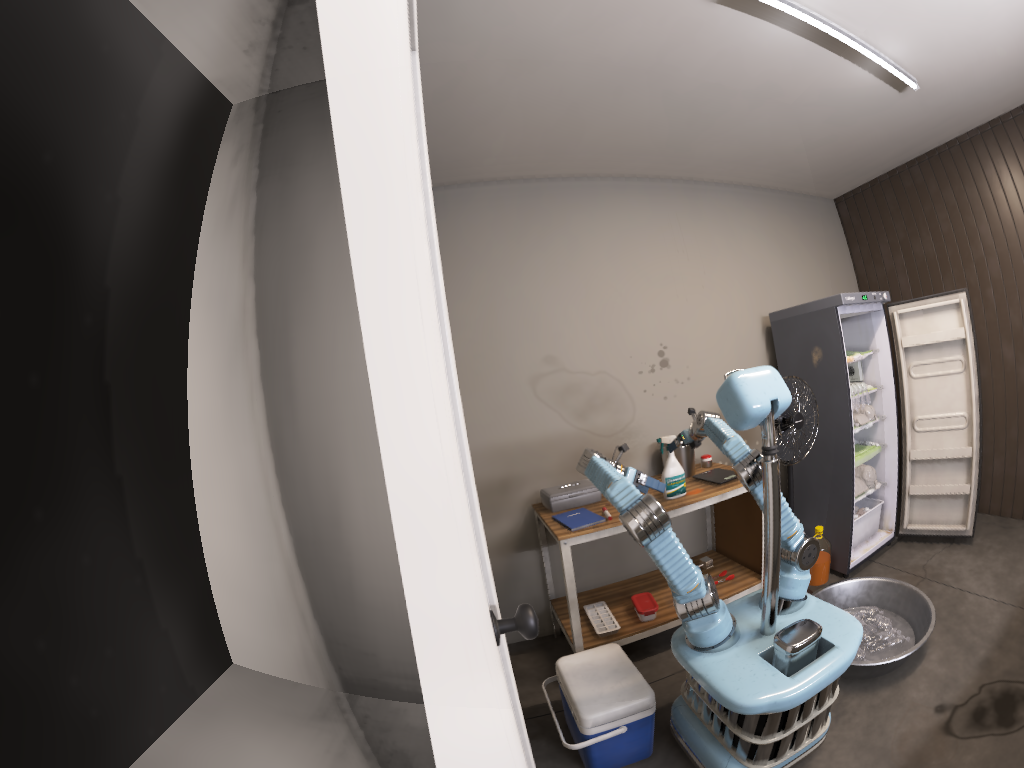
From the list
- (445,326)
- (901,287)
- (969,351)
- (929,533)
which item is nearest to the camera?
(445,326)

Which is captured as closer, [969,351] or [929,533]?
[969,351]

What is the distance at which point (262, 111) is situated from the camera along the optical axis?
0.080 m

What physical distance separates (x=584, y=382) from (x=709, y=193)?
4.892 feet

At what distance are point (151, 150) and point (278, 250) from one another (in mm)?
41

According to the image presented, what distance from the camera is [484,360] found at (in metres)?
1.961

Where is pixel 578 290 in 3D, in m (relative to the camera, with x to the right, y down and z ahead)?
(0.337, -0.475, 2.044)

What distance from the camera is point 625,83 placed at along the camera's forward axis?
1277 millimetres

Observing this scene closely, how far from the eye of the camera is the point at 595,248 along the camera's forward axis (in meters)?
2.068

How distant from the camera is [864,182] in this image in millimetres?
2042

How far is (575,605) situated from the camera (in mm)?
1450

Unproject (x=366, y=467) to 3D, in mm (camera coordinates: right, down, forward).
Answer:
(-30, 17, 81)

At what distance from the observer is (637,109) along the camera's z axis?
4.785 feet

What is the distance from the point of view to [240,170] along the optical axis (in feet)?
0.241

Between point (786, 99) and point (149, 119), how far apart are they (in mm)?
2210

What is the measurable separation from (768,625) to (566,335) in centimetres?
154.6

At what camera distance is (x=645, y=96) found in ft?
4.471

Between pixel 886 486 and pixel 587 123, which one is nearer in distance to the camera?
pixel 587 123

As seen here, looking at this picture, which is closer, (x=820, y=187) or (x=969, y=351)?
(x=969, y=351)

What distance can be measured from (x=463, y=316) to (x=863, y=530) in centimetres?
260.4

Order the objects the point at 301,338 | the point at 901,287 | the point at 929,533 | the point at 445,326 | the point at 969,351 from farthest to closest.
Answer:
the point at 901,287 > the point at 929,533 > the point at 969,351 > the point at 445,326 > the point at 301,338

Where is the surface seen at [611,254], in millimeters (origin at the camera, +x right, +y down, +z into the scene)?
(528, -688, 2080)

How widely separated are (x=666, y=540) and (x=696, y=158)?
2.043 m
